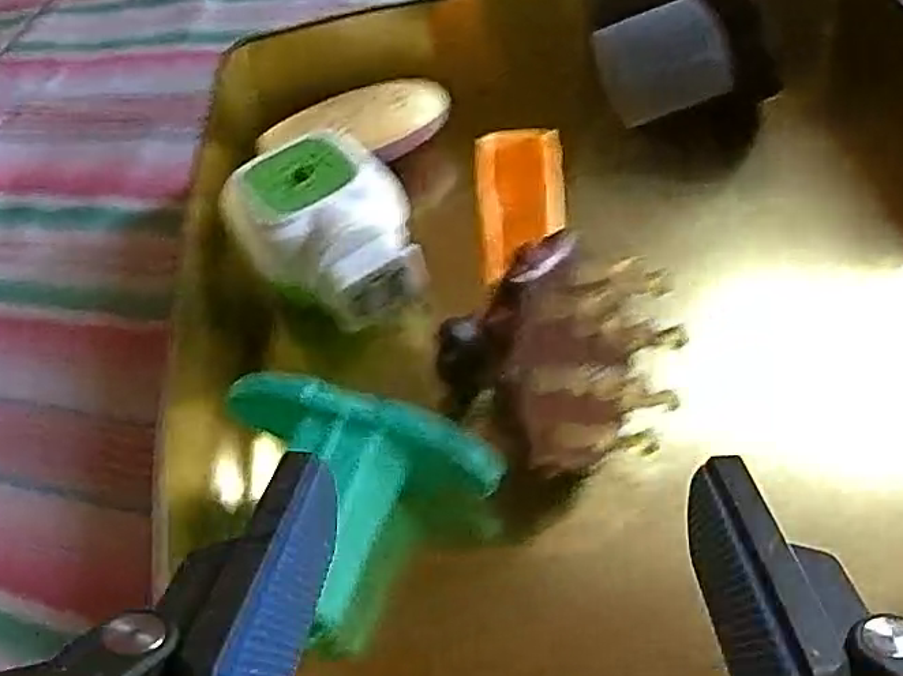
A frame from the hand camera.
Is the orange block seen at (523,183) to the left or right of the oval disc in the image?
=> right
Someone wants to drag the grey cylinder to the white-and-green cube seen at (318,224). Do they drag it right or left in the picture?
=> left
Does the white-and-green cube seen at (318,224) have a width larger than 12 centimetres? True or false?
=> False
The white-and-green cube seen at (318,224) stays where it is. Does the grey cylinder need to move up or down in the image to get there?
=> down
Tell me whether the grey cylinder needs to go down or up in the image to reach the orange block seen at (523,183).
=> down
